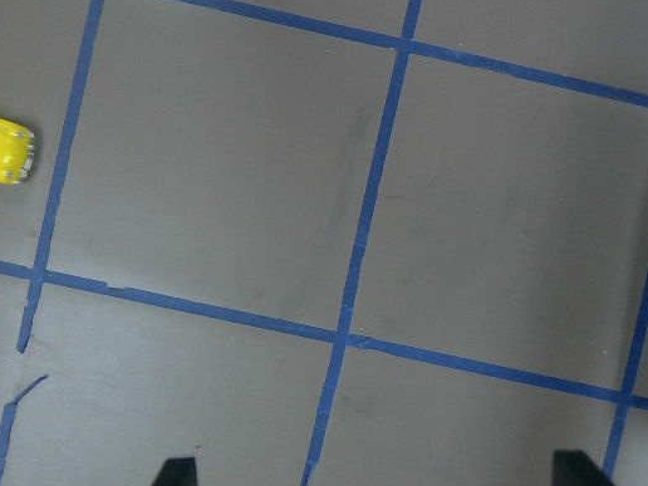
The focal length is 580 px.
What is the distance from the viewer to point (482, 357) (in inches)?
18.36

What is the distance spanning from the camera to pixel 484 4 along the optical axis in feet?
1.513

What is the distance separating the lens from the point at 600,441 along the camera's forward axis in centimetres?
46.8

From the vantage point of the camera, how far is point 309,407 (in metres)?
0.466

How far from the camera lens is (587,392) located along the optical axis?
46.7 centimetres

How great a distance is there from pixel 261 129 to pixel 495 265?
216mm

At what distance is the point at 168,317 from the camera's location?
0.464 meters

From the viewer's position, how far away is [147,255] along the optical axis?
463 mm

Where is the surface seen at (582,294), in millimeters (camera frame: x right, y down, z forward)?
(209, 42, 465)

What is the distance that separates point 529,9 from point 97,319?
423 mm

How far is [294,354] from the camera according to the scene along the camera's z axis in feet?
1.527

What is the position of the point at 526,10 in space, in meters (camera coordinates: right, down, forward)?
(0.161, -0.185, 0.461)

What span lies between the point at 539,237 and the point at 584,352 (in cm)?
10.0

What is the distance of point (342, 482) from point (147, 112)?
1.100 feet

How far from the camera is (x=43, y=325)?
464 millimetres

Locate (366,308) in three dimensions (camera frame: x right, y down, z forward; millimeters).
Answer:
(34, 53, 465)

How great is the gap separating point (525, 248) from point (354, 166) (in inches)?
5.99

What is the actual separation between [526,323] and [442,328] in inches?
2.69
